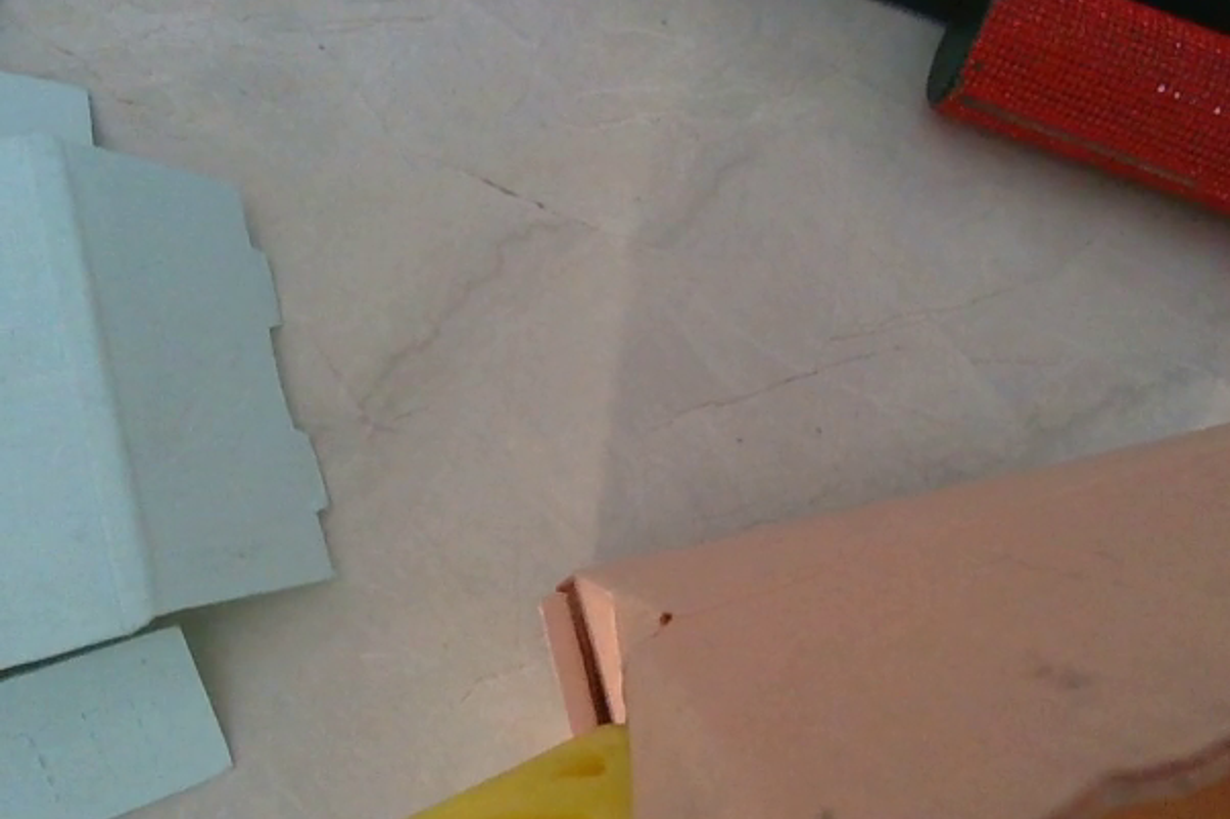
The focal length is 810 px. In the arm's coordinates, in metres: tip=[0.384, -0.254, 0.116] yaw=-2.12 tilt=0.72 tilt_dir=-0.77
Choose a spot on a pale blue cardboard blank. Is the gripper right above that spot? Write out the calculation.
Pale blue cardboard blank: at (111, 732)
Going straight down, the gripper lands at: (569, 723)
Offset right in the picture ~ -0.092 m
Offset up in the picture ~ 0.000 m
Picture right, in the arm's axes = (cos(yaw), sin(yaw)) = (cos(-2.12), sin(-2.12)) = (-0.522, -0.853)
Picture up, in the arm's axes = (-sin(yaw), cos(yaw)) = (0.853, -0.522)
Move = offset right * picture right + offset up * picture up = -0.092 * (-0.522, -0.853) + 0.000 * (0.853, -0.522) = (0.048, 0.078) m
Goal = tip + move = (0.384, -0.254) + (0.048, 0.078) = (0.432, -0.176) m
Distance to move = sqrt(0.048**2 + 0.078**2) = 0.092 m
Lined up (within 0.02 m)? 0.092 >= 0.02, so no
